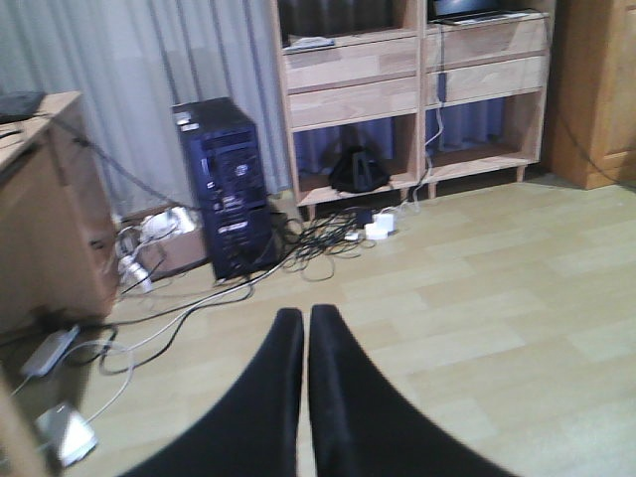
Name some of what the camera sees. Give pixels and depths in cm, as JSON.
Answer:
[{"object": "brown bedside table", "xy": [49, 218], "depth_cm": 160.6}, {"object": "shelf", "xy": [401, 181], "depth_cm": 232.4}]

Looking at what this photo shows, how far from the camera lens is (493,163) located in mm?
2400

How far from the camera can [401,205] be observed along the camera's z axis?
2346 millimetres

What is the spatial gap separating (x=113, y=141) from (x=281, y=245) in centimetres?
95.6

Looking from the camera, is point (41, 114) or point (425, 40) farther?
point (425, 40)

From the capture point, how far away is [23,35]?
2109 millimetres

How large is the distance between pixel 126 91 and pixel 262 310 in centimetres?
123.4

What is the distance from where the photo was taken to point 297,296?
1.771 meters

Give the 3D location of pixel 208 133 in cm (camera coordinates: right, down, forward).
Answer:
(-33.2, -28.5, 166.6)

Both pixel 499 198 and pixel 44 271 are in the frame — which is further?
pixel 499 198

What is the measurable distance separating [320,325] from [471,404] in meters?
1.303

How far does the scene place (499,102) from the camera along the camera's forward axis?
2.617 meters

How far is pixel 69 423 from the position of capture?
1297mm

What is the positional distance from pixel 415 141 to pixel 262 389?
7.324ft

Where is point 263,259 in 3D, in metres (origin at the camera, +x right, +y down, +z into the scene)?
(-0.168, 0.166, 1.936)

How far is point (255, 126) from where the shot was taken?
1703 mm

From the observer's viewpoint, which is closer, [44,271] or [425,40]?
[44,271]

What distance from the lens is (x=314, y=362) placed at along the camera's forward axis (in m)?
0.097
